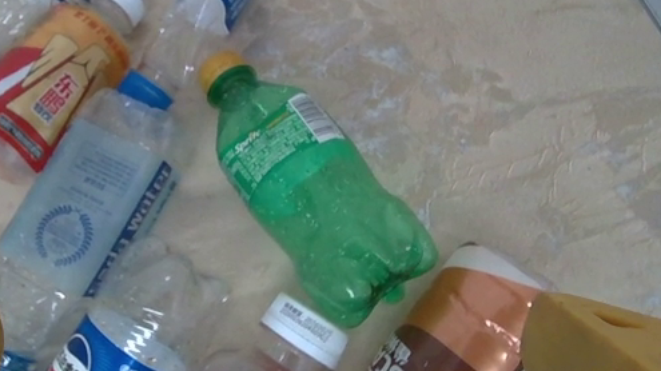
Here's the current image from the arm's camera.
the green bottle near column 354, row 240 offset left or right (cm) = 4 right
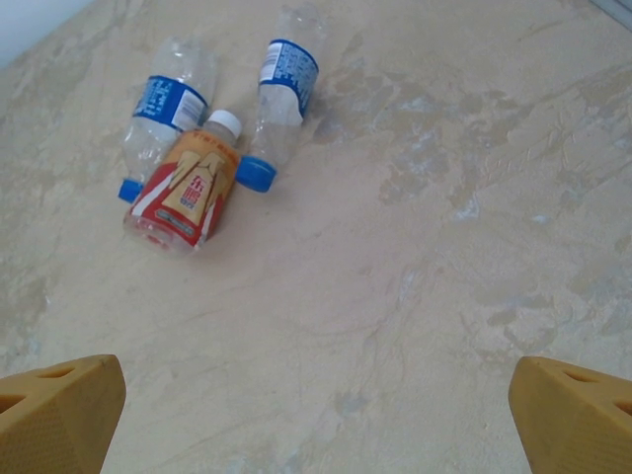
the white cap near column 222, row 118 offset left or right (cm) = 8 left
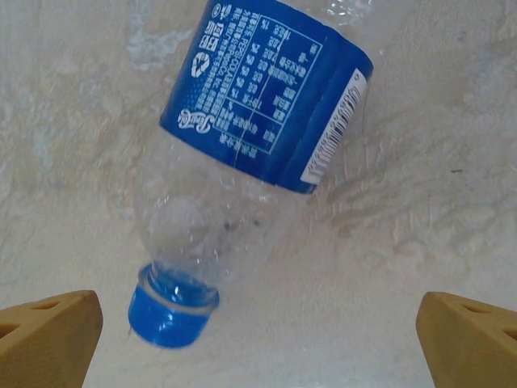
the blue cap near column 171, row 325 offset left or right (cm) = 3 left
